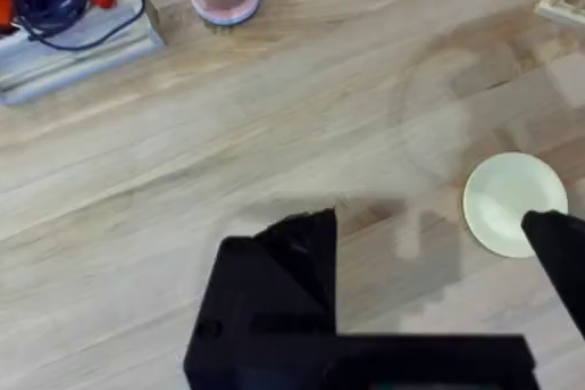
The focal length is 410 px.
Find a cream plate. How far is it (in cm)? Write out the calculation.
Location: (515, 185)
Endpoints: (481, 242), (543, 161)
Size in pixels = sqrt((543 - 481)^2 + (242 - 161)^2) = 102 px
Real size ≈ 11.2 cm
Depth = focal length * real size / size in pixels = 410 * 11.2 / 102 = 45.0 cm
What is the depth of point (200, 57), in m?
0.466
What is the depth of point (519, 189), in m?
0.454
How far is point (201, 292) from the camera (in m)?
0.432
